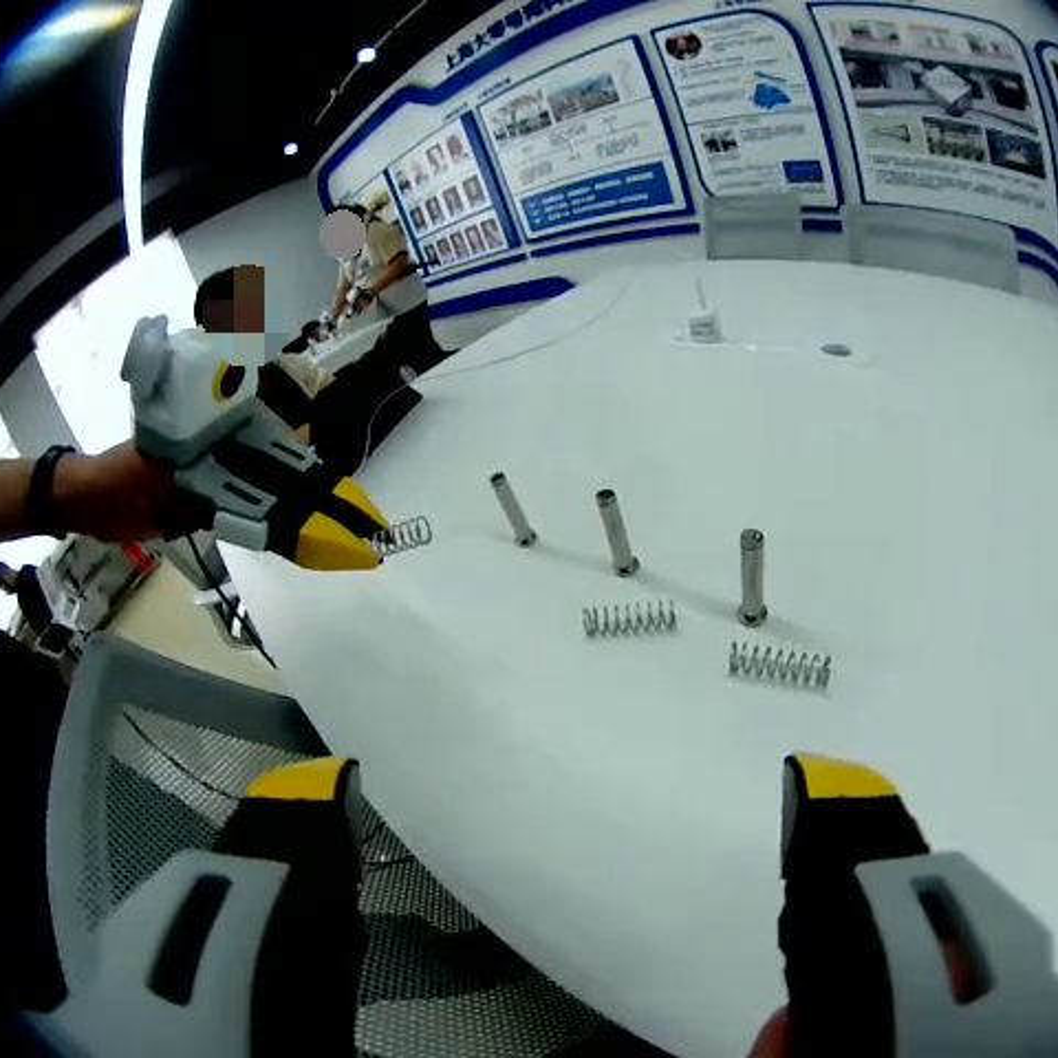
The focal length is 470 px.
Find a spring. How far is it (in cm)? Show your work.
Location: (635, 618)
Edges: (582, 622), (675, 616)
Size in the image = sqrt((675 - 582)**2 + (622 - 616)**2) = 93 px
True size ~ 5.2 cm
Distance from the camera = focal length * true size / size in the image = 470 * 5.2 / 93 = 26.3 cm
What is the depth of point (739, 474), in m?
0.328
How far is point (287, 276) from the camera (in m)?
3.262
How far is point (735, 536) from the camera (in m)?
0.285
